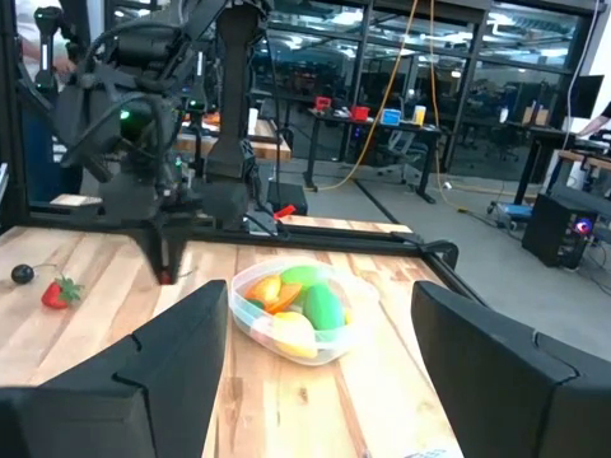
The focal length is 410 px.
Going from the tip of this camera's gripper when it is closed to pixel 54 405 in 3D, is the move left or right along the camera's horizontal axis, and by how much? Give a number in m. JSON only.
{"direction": "left", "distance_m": 0.030}

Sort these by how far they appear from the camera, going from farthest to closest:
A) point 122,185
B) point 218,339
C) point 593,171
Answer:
point 593,171 > point 122,185 > point 218,339

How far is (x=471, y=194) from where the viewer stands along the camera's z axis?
16.475ft

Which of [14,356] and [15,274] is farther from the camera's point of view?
[15,274]

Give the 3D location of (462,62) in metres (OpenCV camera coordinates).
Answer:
(1.691, -1.790, 4.475)

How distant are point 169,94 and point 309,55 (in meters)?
4.324

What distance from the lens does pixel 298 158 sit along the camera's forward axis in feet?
15.188

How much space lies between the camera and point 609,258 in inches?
131.90

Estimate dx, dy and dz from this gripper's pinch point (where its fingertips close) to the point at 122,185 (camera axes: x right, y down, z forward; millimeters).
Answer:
(-178, -59, 271)

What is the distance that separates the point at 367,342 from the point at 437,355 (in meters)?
0.432

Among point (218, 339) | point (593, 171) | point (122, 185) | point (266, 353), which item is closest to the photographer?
point (218, 339)

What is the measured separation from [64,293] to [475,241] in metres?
3.433

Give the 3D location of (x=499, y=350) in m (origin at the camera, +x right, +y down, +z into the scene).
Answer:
(0.034, 0.021, 0.073)

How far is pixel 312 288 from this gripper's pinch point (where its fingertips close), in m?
0.406

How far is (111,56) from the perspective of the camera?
1.198 ft

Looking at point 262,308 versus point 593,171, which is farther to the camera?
point 593,171

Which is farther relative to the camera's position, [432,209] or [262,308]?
[432,209]

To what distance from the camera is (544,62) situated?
14.830 feet

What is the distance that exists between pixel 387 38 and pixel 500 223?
222.2cm

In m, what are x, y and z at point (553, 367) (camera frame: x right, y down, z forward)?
(0.038, 0.021, 0.065)

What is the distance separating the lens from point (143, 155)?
372 mm

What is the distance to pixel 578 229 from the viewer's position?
3145 millimetres

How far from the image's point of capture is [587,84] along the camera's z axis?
3.575 metres

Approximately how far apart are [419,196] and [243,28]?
13.930 ft

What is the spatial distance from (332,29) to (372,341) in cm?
438.3

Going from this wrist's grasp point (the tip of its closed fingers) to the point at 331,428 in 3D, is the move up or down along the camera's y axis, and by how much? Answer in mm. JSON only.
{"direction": "down", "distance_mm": 164}

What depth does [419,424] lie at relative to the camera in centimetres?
39.8
